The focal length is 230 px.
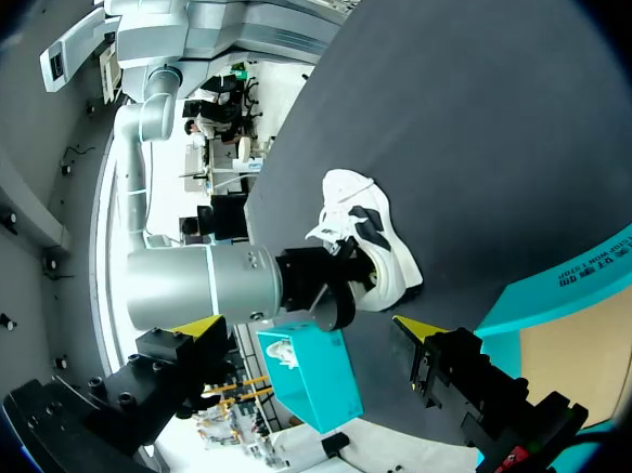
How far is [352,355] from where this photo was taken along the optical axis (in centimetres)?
52.3

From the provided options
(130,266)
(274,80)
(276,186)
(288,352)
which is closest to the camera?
(130,266)

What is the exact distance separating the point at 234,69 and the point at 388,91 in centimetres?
482.4

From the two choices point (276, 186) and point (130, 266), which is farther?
point (276, 186)

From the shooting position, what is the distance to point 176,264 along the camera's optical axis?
7.98 inches

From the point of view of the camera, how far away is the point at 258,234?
1071 millimetres

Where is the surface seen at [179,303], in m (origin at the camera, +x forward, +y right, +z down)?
(0.194, -0.137, 0.068)

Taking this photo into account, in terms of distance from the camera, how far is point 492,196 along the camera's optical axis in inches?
9.14

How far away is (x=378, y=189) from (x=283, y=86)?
280.3 cm

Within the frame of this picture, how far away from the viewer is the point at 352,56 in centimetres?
39.8

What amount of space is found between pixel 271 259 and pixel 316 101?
0.492 metres

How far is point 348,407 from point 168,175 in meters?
3.941

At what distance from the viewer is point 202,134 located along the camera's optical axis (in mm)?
3434

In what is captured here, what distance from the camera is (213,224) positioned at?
6.377 feet

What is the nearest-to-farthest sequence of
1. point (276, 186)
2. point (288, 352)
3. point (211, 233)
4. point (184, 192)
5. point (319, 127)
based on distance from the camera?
point (319, 127) → point (288, 352) → point (276, 186) → point (211, 233) → point (184, 192)

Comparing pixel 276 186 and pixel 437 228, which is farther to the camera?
pixel 276 186

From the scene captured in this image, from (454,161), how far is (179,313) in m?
0.395

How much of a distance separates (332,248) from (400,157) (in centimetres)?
19.9

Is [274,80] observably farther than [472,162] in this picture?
Yes

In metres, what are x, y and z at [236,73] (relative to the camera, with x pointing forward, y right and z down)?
(3.412, -1.507, -3.175)

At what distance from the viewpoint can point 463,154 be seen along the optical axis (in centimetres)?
25.9

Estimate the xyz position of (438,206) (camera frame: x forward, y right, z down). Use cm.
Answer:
(30.9, 18.5, -4.5)

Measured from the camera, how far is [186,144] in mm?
3435
